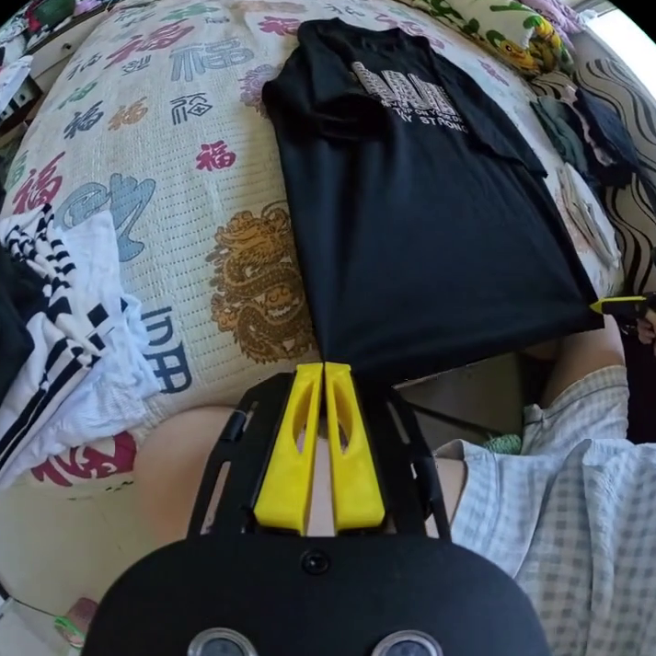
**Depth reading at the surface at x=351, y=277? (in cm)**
27.9 centimeters

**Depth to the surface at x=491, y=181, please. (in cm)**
36.0 centimeters

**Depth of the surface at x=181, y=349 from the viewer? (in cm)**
24.1 centimeters

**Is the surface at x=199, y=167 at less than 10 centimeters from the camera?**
nope

